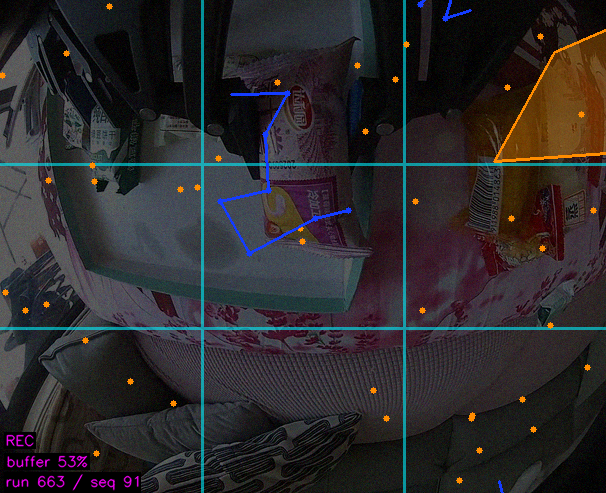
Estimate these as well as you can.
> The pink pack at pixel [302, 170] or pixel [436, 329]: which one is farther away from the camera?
Looking at the pink pack at pixel [302, 170] and pixel [436, 329], the one further back is pixel [436, 329].
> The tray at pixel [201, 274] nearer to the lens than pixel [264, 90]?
No.
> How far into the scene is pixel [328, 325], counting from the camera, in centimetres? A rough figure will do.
The photo places pixel [328, 325] at a depth of 20 cm.
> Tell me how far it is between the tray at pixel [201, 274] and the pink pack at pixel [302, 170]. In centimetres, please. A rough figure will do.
In the real scene, the tray at pixel [201, 274] and the pink pack at pixel [302, 170] are separated by 14 cm, point to point.
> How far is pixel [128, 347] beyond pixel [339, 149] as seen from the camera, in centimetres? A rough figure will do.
Depth-wise, pixel [128, 347] exceeds pixel [339, 149] by 21 cm.
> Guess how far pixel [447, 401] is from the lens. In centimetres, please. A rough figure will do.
The camera sees pixel [447, 401] at a depth of 28 cm.
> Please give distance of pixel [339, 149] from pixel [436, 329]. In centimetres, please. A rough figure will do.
The distance from pixel [339, 149] to pixel [436, 329] is 21 cm.
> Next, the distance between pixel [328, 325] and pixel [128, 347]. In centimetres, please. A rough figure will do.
Going straight from pixel [328, 325] to pixel [128, 347] covers 38 cm.
